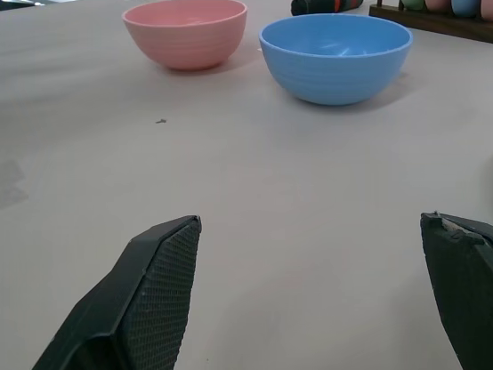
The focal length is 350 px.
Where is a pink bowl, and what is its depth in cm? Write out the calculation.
Position in the image: (190, 34)
Edges: (130, 34), (242, 34)
Size in pixels = 242 - 130 = 112 px
True size ≈ 10.8 cm
Depth = focal length × true size / size in pixels = 350 × 10.8 / 112 = 33.8 cm
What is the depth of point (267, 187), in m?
0.231
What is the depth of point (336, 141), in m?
0.273
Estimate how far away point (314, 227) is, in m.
0.201
